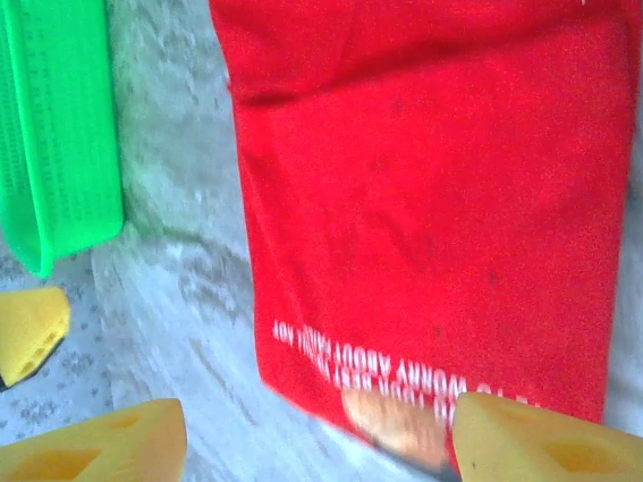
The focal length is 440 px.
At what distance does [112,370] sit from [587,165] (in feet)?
2.286

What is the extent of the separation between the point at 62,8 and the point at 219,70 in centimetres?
22.2

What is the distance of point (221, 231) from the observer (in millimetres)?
368

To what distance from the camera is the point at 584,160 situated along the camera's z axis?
153 millimetres

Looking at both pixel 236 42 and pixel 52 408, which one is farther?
pixel 52 408

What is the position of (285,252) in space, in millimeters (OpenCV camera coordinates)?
(-23, 7, 276)

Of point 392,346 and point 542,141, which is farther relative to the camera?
point 392,346

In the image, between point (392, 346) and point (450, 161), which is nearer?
point (450, 161)

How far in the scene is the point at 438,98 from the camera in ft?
0.603

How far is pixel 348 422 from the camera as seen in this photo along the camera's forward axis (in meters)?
0.244

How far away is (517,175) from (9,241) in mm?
659

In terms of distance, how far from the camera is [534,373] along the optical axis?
17.4 cm

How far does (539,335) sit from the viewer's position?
0.559 ft

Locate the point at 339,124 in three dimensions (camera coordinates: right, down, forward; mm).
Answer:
(9, -59, 224)

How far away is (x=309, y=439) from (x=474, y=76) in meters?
0.268

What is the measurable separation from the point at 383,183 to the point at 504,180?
5.7 cm

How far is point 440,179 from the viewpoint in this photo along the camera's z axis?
190mm

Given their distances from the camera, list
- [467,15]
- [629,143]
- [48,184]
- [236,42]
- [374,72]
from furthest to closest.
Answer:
[48,184] > [236,42] > [374,72] > [467,15] > [629,143]

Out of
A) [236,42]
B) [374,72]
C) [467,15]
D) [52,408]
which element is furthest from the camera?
[52,408]

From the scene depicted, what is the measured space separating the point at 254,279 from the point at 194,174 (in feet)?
0.421

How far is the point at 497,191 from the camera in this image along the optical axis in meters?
0.175

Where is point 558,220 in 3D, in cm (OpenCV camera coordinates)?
(8.6, -0.7, 16.1)

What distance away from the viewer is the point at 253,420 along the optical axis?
37.8 centimetres
